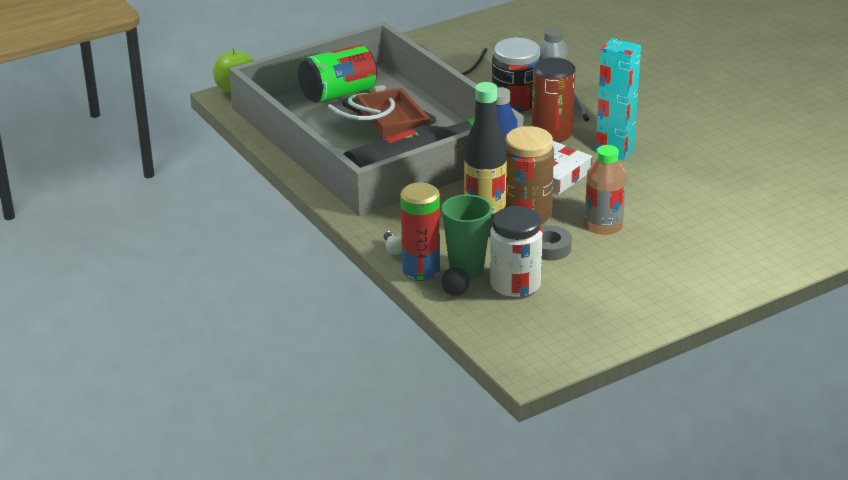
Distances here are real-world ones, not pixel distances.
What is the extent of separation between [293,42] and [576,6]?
2.04m

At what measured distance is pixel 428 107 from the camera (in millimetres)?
2708

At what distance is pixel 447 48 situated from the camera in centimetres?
289.1

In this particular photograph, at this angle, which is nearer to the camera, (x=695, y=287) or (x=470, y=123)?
(x=695, y=287)

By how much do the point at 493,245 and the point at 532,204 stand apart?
0.17 meters

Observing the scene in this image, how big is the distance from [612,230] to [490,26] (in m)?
0.70

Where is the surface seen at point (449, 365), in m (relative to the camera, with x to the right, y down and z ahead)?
(0.056, 0.277, 3.625)

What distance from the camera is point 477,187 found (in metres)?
2.35

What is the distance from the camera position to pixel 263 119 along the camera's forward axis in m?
2.62

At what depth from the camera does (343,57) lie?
8.612 ft

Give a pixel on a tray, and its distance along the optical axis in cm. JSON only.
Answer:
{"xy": [400, 114], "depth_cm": 260.1}

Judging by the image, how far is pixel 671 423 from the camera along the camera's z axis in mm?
3452

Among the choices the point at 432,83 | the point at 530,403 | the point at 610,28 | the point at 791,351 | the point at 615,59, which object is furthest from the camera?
the point at 791,351

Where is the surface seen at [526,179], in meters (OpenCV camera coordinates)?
(0.147, -0.087, 2.360)

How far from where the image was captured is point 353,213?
2.45 metres

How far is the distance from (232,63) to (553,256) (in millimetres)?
704

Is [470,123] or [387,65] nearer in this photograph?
[470,123]

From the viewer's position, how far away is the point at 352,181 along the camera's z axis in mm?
2422
